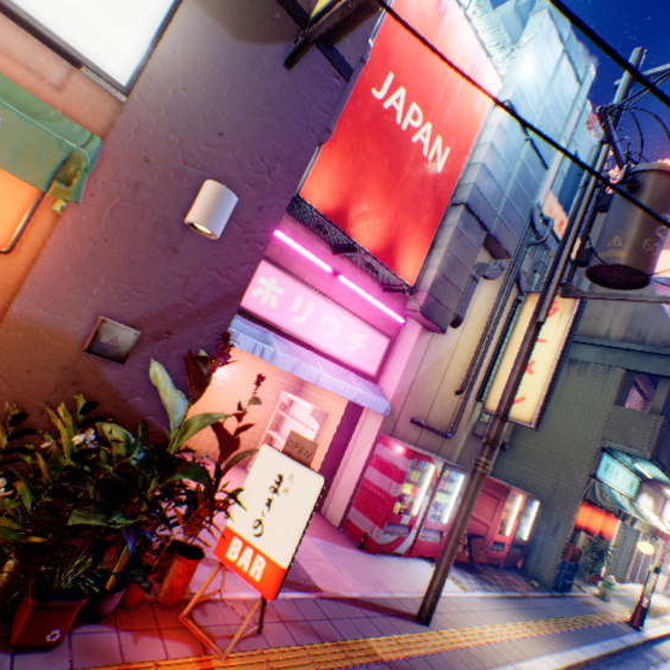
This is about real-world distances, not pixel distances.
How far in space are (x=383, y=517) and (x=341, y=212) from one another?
5572 mm

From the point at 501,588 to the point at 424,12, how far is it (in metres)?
11.7

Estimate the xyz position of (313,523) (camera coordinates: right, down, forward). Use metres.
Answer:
(-0.41, 3.66, 7.40)

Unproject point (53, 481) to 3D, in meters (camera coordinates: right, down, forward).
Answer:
(-1.93, 1.01, 2.66)

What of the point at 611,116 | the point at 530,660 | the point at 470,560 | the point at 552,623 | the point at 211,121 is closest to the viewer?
the point at 211,121

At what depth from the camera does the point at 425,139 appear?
732 centimetres

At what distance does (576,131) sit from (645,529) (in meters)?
12.5

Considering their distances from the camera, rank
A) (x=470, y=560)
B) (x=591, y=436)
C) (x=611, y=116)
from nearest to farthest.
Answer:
1. (x=611, y=116)
2. (x=470, y=560)
3. (x=591, y=436)

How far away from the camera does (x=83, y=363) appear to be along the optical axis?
129 inches

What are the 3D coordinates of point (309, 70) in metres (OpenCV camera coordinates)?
(-0.27, -2.74, 4.08)

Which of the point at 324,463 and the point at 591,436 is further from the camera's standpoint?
the point at 591,436

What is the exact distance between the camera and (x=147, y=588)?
10.1 ft

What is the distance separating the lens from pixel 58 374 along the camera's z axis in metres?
3.18

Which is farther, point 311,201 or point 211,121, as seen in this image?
point 311,201

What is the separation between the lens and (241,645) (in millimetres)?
3518

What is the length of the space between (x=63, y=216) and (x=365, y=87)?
5.25 metres

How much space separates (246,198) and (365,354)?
4.81 meters

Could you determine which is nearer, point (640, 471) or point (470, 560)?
point (470, 560)

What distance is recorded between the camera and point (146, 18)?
3303mm

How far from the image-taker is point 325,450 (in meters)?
8.15

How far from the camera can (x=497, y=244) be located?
878 cm

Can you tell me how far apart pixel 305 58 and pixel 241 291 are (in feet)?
8.14

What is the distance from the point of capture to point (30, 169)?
2.35 m
